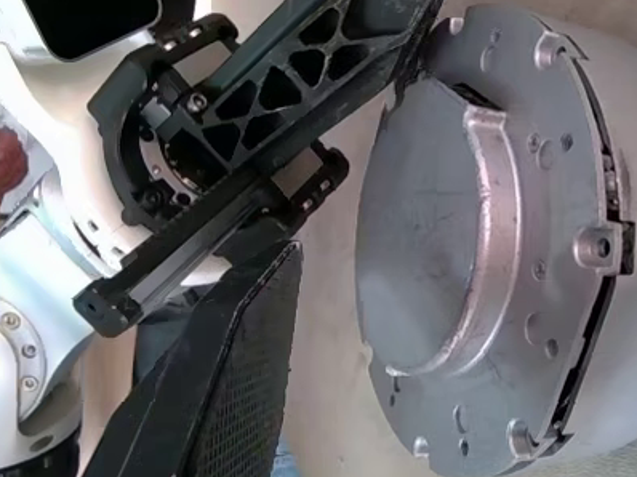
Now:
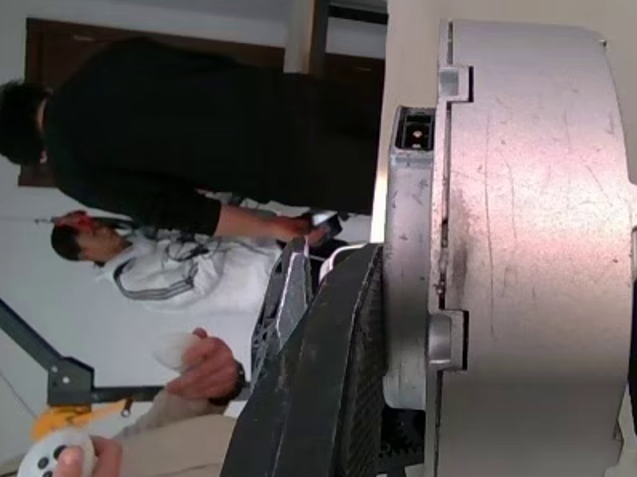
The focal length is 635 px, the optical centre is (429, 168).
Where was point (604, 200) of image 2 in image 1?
moved
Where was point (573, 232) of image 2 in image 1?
moved
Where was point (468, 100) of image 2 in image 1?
moved
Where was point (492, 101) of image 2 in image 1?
moved
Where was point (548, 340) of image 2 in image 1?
moved
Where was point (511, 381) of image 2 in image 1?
moved
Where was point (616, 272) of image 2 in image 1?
moved
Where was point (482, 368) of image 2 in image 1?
moved
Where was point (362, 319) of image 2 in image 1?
on the gripper
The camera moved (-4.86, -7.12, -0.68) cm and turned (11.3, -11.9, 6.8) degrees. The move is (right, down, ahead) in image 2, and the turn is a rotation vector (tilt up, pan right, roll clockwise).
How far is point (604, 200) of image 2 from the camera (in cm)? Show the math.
In image 1: it moved, so can't triangulate
Depth by eye ≈ 8.3 cm
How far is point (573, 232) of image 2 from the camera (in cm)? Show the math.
In image 1: it moved, so can't triangulate
Depth by eye ≈ 8.1 cm
